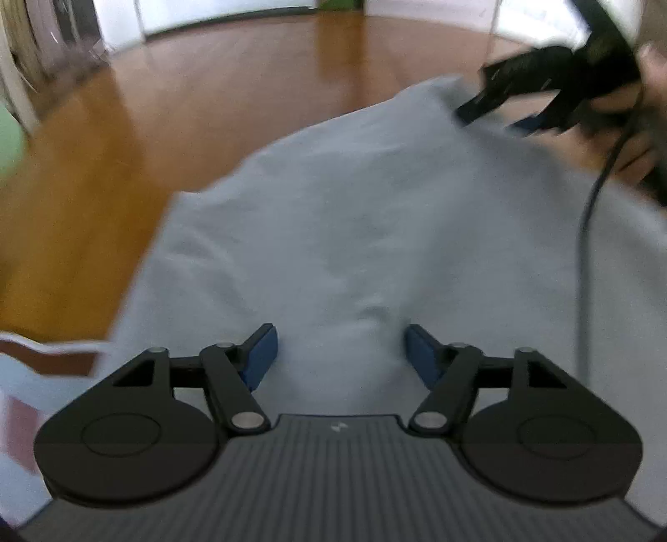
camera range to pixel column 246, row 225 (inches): 7.3
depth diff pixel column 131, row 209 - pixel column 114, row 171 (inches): -1.5
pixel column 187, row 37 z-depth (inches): 27.1
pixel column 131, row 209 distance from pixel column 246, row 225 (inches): 5.6
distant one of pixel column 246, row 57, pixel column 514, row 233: pixel column 246, row 57
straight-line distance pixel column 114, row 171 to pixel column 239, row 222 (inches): 8.8
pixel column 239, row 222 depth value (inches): 7.3
